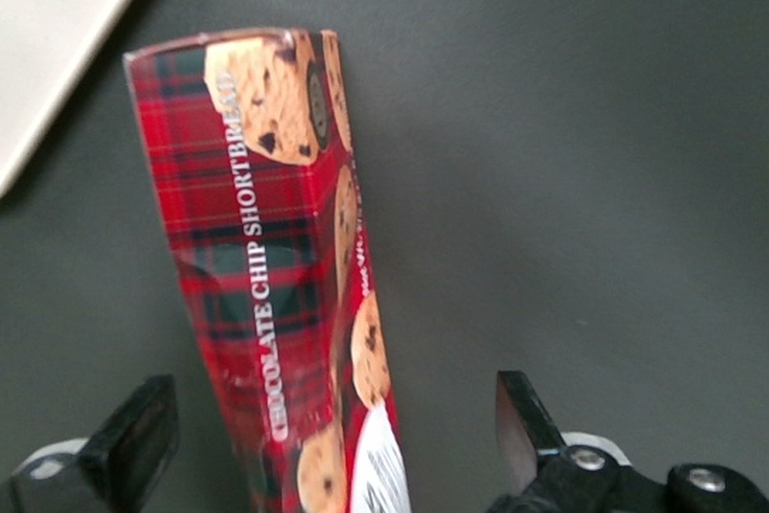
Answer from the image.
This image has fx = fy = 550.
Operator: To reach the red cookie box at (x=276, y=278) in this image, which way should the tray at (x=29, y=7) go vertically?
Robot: Down.
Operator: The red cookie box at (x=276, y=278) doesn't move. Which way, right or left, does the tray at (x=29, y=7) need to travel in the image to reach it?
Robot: Right.
